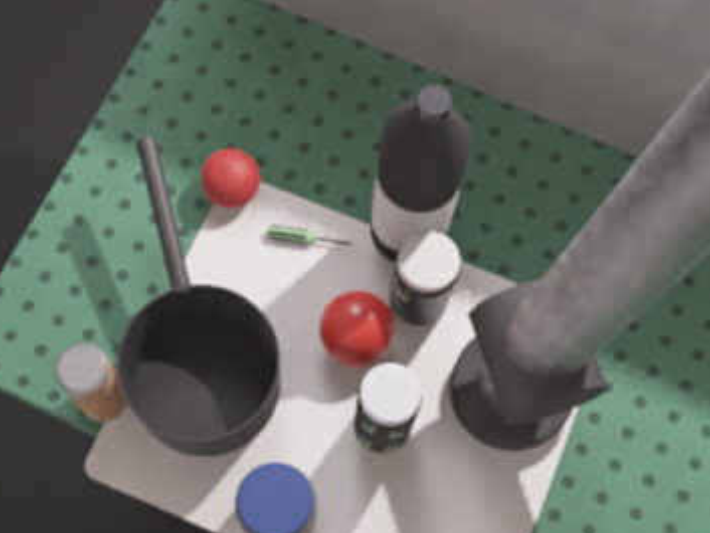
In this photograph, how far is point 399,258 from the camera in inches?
45.81

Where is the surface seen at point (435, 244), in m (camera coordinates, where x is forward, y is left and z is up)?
(1.169, -0.083, 0.023)

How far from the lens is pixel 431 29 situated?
1518 millimetres

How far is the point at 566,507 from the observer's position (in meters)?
1.205

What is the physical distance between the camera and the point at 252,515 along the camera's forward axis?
3.555ft

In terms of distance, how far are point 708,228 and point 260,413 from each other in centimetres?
54.9

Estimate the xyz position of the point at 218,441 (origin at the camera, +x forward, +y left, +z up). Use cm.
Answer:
(113.3, 14.0, -17.9)

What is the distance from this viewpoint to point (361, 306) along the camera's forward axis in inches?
47.06

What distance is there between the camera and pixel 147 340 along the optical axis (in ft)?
4.057

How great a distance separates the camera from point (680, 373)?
1.262 metres

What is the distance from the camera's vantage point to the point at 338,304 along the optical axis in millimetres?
1201

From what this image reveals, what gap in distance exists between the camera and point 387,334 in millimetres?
1200

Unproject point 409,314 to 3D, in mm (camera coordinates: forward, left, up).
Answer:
(1235, -60, -53)
